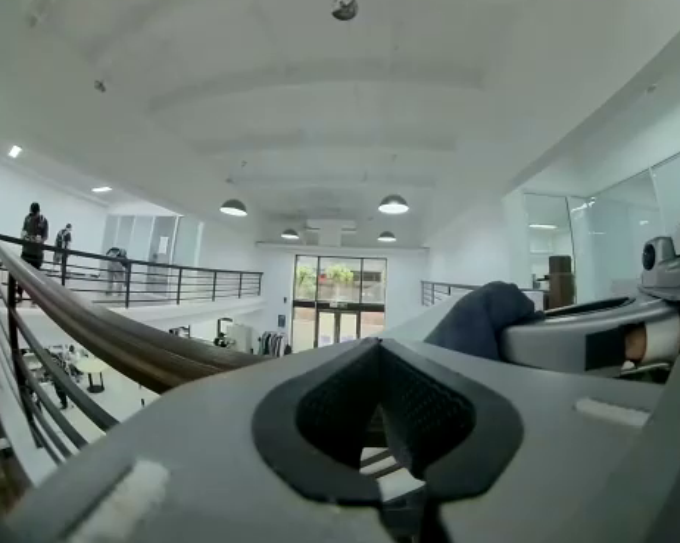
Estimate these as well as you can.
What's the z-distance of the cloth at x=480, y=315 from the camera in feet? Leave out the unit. 0.4
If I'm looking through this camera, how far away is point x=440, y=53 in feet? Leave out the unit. 5.6
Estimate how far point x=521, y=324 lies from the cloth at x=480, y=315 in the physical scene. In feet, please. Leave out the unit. 0.1
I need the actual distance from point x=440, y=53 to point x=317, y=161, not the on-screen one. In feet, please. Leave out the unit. 10.2
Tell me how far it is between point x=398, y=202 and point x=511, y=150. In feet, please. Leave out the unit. 6.3
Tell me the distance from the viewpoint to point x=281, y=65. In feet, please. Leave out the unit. 7.1
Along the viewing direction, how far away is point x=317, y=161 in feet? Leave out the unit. 14.2
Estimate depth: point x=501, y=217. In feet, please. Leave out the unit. 8.2
